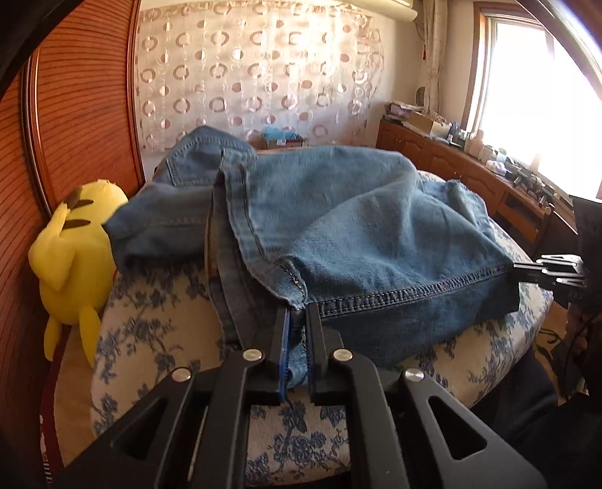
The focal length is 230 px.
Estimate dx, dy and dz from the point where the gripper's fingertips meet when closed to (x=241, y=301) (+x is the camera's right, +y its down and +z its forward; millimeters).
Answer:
(-37, -2, 14)

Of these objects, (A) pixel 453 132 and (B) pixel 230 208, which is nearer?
(B) pixel 230 208

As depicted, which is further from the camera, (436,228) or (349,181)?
(349,181)

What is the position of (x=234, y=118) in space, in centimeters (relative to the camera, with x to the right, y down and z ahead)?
(-55.7, -114.7, 171.9)

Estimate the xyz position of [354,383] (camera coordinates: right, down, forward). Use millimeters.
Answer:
(17, 41, 61)

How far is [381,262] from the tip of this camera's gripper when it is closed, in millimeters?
73

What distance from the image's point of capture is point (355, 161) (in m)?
0.269

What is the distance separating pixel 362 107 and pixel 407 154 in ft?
2.088

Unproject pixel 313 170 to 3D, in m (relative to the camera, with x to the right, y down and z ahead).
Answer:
(0.015, -0.087, 0.243)

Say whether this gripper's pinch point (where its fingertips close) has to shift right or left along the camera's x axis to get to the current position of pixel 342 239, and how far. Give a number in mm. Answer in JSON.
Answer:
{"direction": "right", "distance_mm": 31}

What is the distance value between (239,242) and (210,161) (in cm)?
20.2

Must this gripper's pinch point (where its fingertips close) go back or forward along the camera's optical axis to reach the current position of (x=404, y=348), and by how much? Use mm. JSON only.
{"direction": "forward", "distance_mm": 23}

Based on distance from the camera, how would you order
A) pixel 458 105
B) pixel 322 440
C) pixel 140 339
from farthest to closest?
pixel 458 105 → pixel 140 339 → pixel 322 440

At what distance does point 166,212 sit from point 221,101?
6.290ft

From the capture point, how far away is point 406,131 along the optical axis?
1714 mm

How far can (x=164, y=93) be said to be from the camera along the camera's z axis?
53.97 inches

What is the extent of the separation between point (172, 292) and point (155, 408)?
0.539 feet

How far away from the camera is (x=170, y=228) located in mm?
192

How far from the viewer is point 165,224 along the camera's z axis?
0.192 metres

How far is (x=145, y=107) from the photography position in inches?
54.15

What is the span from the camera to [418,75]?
168.1 centimetres

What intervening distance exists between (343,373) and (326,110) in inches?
88.13

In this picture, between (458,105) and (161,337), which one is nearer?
(161,337)

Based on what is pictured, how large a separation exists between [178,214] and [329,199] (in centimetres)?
15.1

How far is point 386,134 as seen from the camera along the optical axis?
1.989 metres

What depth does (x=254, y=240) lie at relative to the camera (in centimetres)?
17.1

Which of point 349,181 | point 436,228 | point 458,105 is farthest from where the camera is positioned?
point 458,105
